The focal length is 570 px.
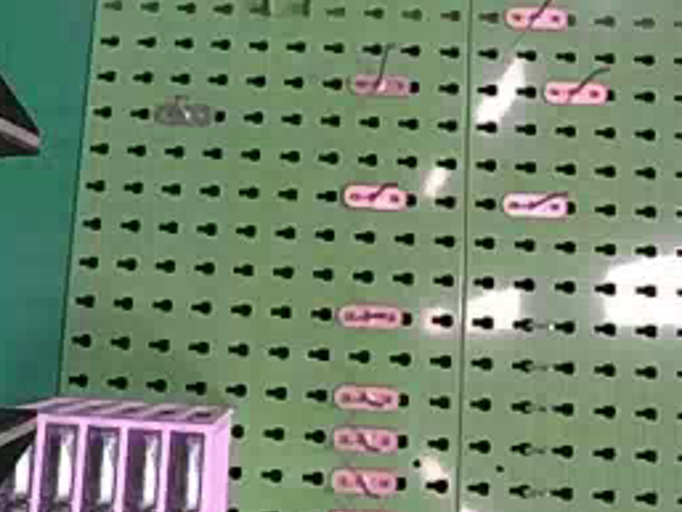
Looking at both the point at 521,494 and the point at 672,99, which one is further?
the point at 672,99

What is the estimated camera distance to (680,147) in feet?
2.521

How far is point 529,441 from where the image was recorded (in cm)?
70.3

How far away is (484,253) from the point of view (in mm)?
732

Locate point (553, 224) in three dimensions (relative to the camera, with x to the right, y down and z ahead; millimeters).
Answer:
(261, -39, 744)

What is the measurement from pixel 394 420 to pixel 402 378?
5.2 centimetres

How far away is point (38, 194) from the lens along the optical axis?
608 millimetres

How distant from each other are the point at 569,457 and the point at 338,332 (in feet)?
1.056

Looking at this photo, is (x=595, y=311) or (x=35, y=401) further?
(x=595, y=311)

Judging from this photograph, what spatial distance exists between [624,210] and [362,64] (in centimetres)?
37.7

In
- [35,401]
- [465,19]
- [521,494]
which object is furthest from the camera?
[465,19]

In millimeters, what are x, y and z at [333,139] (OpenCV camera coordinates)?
(-12, -149, 742)

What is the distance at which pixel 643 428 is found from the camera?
716mm

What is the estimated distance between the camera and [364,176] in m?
0.737

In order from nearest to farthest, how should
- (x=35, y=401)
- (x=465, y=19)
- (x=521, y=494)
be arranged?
(x=35, y=401) < (x=521, y=494) < (x=465, y=19)

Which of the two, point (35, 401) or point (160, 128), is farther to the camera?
point (160, 128)

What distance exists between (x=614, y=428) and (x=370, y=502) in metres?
0.306

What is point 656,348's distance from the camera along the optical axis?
731mm

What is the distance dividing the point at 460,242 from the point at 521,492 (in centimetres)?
31.7

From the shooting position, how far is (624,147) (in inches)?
30.10

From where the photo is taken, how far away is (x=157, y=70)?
740 millimetres

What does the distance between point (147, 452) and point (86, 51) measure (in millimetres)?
513

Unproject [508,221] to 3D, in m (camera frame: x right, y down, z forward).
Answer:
(0.205, -0.042, 0.740)
